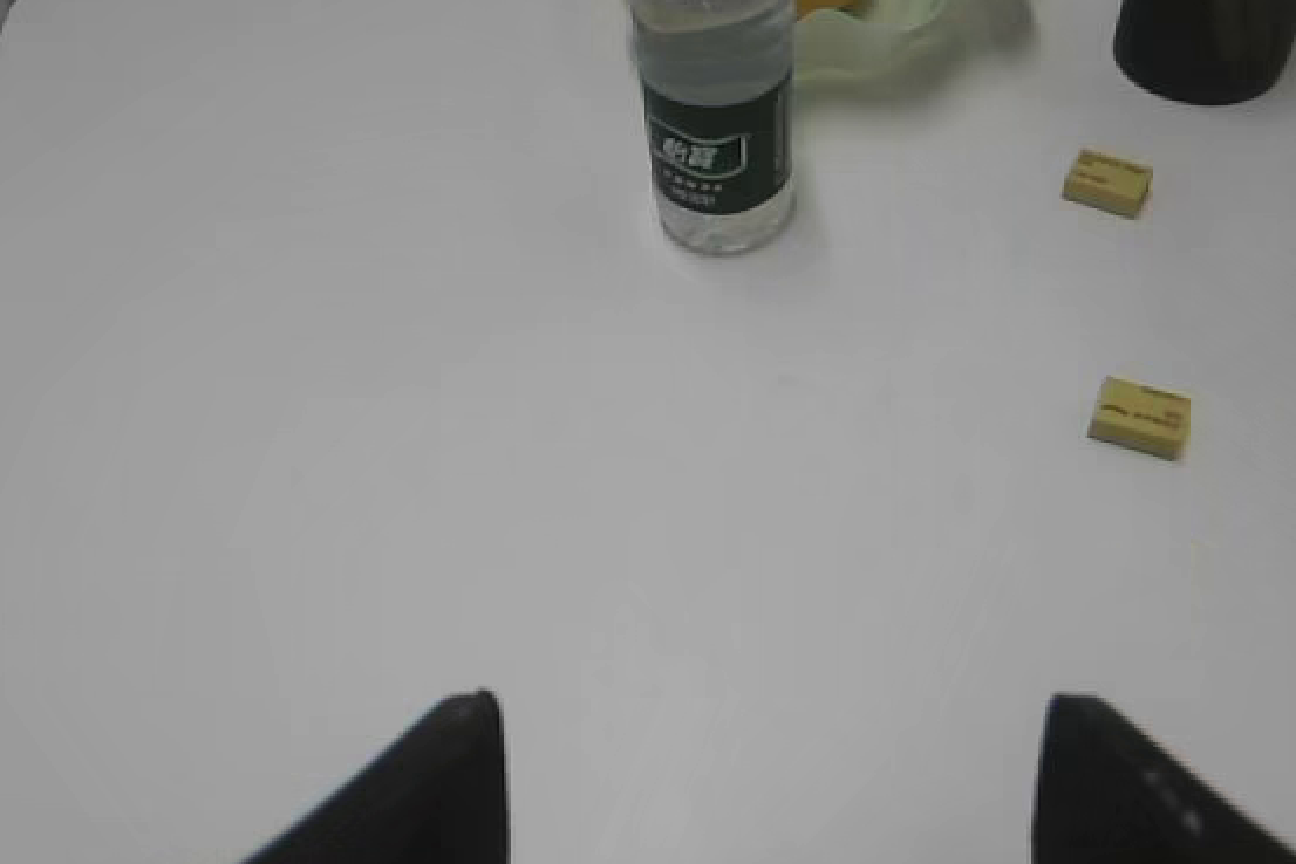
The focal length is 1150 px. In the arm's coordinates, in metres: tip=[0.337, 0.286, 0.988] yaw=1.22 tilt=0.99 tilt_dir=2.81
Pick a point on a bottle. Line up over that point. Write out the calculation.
Bottle: pixel (715, 125)
Going straight down, the gripper lands: below the picture
Gap right in the picture ≈ -0.020 m
Gap up in the picture ≈ 0.312 m
Picture right, in the arm's axes = (cos(yaw), sin(yaw)) = (cos(1.22), sin(1.22)) = (0.344, 0.939)
Picture up, in the arm's axes = (-sin(yaw), cos(yaw)) = (-0.939, 0.344)
Move = gap right × picture right + gap up × picture up = -0.020 × (0.344, 0.939) + 0.312 × (-0.939, 0.344) = (-0.300, 0.089) m
Goal = tip + move = (0.337, 0.286) + (-0.300, 0.089) = (0.037, 0.375) m
Distance to move = √((-0.300)² + 0.089²) = 0.313 m
Lined up to begin with (within 0.02 m)? 0.313 ≥ 0.02, so no
